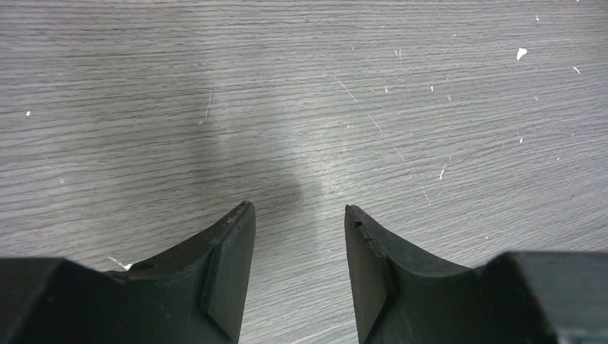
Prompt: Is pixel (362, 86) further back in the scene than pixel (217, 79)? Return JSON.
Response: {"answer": true}

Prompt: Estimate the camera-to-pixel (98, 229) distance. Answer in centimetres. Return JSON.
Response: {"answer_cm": 14.2}

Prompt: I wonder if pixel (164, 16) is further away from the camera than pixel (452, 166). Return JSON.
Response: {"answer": false}

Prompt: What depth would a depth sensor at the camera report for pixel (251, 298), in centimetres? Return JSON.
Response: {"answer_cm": 17.4}

